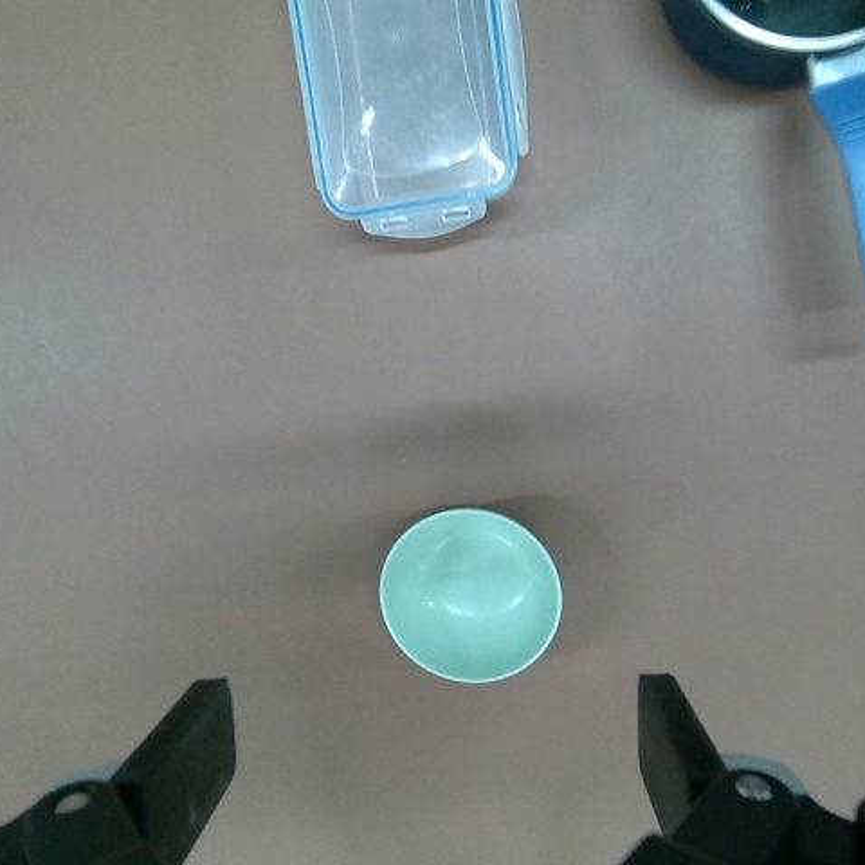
| lateral correction for the blue handle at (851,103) | Right |
| range to the green bowl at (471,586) from gripper tips | 398 mm |
| depth reading for the blue handle | 397 mm |
